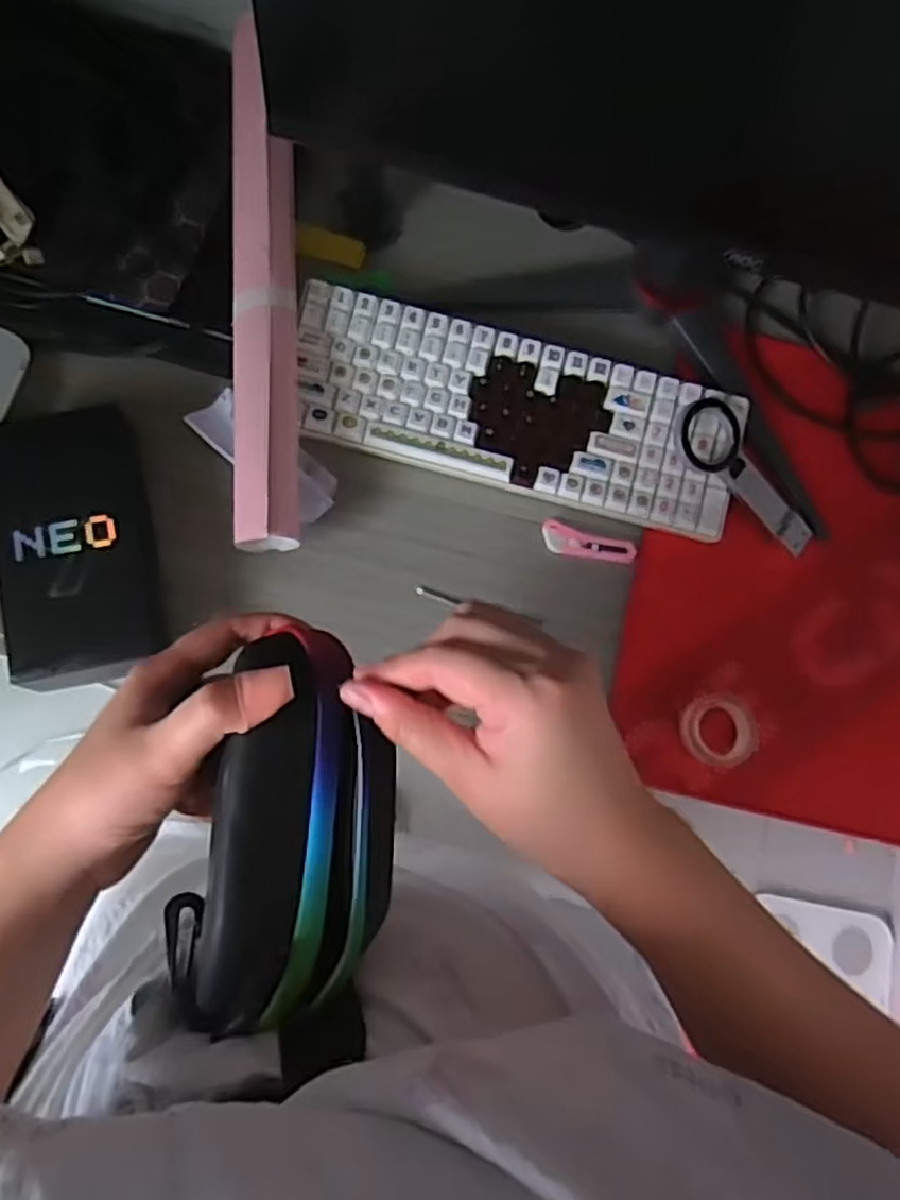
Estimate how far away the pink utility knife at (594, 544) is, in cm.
62.0
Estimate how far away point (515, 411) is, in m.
0.59
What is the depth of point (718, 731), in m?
0.59
